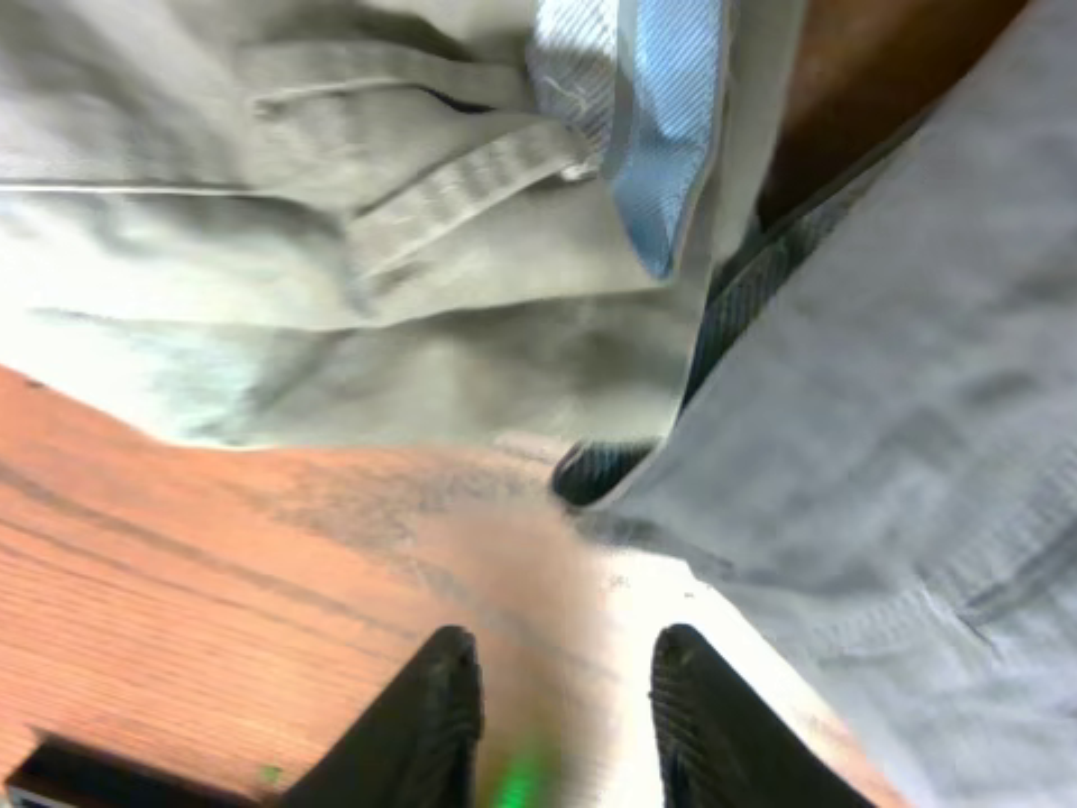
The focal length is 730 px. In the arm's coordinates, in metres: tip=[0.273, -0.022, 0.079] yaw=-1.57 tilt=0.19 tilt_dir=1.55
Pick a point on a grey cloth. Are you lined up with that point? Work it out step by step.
Grey cloth: pixel (956, 479)
Where the gripper would land: (620, 438)
Error right in the image ≈ 0.077 m
Error up in the image ≈ -0.019 m
Image right, in the arm's axes = (cos(yaw), sin(yaw)) = (cos(-1.57), sin(-1.57)) = (0.001, -1.000)
Image up, in the arm's axes = (-sin(yaw), cos(yaw)) = (1.000, 0.001)
Move = error right × image right + error up × image up = 0.077 × (0.001, -1.000) + (-0.019) × (1.000, 0.001) = (-0.019, -0.077) m
Goal = tip + move = (0.273, -0.022) + (-0.019, -0.077) = (0.254, -0.099) m
Length of the move = √((-0.019)² + (-0.077)²) = 0.079 m
Lined up (within 0.02 m)? 0.079 ≥ 0.02, so no
